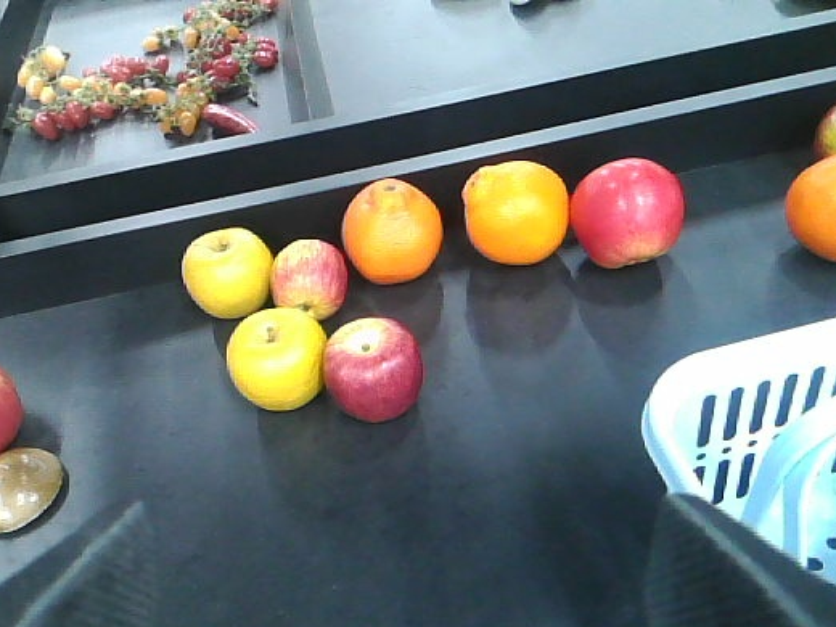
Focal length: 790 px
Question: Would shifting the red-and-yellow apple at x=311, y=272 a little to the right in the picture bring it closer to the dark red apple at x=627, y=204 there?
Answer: yes

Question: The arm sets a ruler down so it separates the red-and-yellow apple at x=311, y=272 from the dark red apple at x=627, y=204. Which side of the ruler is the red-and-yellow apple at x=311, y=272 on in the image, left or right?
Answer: left

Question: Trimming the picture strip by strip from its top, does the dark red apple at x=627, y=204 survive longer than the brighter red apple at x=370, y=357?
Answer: no

